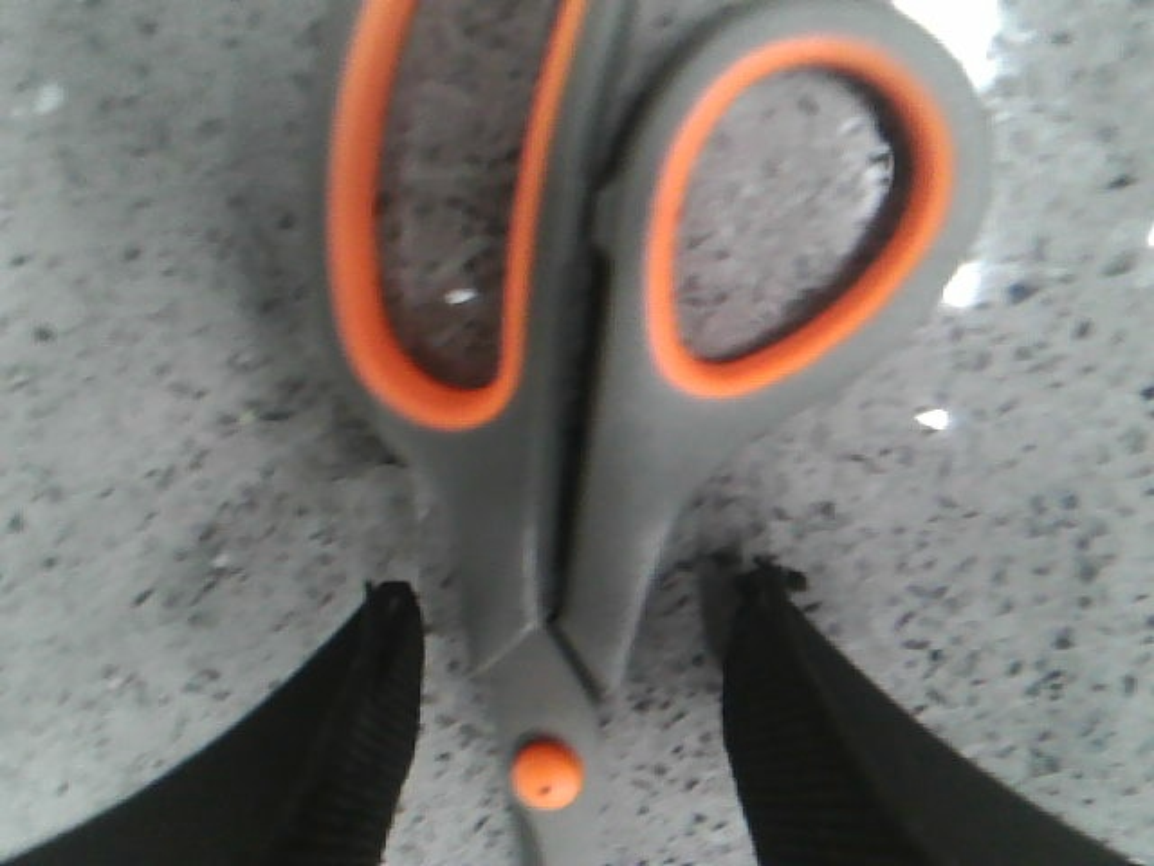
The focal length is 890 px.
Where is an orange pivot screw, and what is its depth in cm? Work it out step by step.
Pixel: (547, 774)
Edges: (511, 775), (583, 775)
Size in pixels = 583 - 511 = 72 px
Physical size ≈ 1.1 cm
Depth = focal length * physical size / size in pixels = 890 * 1.1 / 72 = 13.6 cm
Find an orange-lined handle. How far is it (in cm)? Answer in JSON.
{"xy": [718, 379], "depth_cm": 11.3}
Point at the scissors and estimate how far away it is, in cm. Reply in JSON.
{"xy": [559, 515], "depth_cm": 12.1}
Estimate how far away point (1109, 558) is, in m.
0.118
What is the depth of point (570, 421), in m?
0.116
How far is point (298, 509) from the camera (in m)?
0.132
